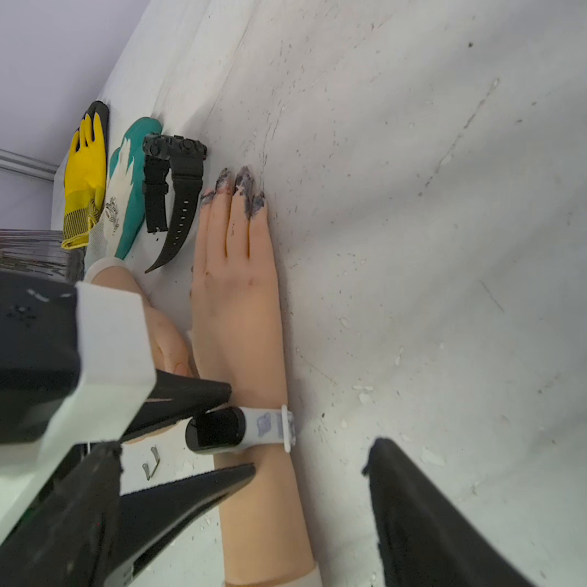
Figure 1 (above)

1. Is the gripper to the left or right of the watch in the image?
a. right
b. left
a
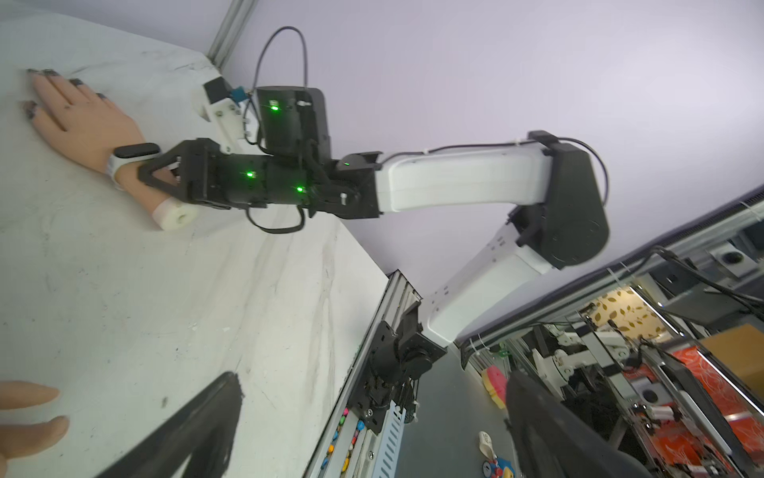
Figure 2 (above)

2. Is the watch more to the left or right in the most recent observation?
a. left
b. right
a
